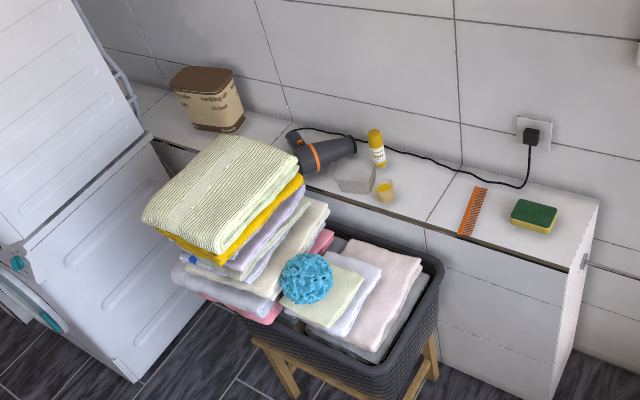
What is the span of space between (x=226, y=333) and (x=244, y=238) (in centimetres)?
102.2

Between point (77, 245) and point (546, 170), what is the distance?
139.8 centimetres

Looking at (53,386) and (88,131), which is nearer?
(88,131)

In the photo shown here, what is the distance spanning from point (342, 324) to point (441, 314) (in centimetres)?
48.7

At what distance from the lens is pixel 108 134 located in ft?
5.832

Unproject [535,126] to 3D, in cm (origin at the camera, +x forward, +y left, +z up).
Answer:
(135.5, -51.1, 17.4)

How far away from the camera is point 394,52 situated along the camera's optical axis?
145.0 centimetres

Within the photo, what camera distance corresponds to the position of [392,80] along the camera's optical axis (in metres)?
1.522

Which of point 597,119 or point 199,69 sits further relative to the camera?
point 199,69

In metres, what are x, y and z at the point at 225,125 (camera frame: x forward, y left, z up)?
(1.898, 0.314, 0.248)

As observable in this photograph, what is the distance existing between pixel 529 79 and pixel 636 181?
34.6cm

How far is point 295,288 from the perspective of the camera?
1.368 meters

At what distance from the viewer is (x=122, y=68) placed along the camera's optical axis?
2300 millimetres

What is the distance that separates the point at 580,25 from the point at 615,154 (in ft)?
1.086

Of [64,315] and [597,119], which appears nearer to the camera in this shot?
[597,119]

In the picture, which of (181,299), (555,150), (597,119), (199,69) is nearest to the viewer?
(597,119)

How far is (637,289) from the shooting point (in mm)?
1559

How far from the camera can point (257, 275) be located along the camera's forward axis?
56.02 inches

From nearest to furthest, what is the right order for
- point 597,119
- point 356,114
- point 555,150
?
point 597,119 → point 555,150 → point 356,114

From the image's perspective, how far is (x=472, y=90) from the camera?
139.7 centimetres

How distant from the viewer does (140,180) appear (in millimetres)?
1927

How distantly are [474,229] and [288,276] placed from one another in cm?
47.8

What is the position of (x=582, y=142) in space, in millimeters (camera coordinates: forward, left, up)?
(1325, -609, 133)
